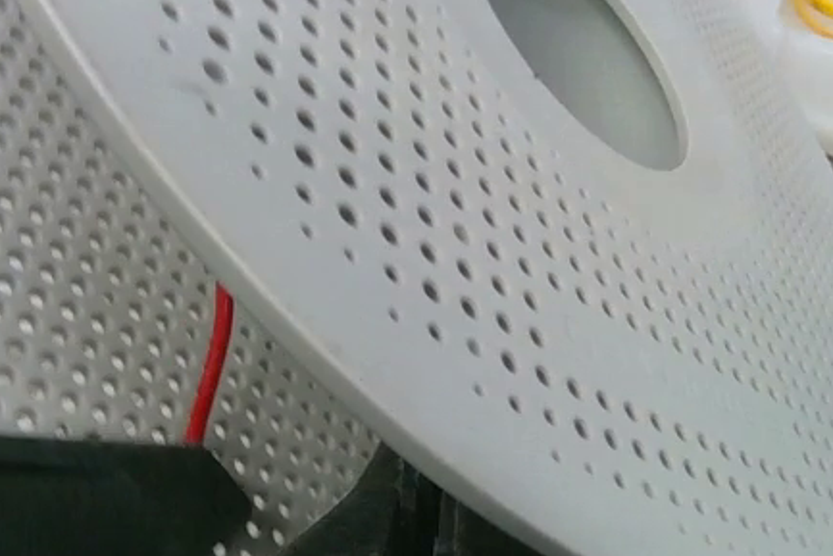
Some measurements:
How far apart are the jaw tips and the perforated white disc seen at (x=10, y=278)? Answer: 2.9 in
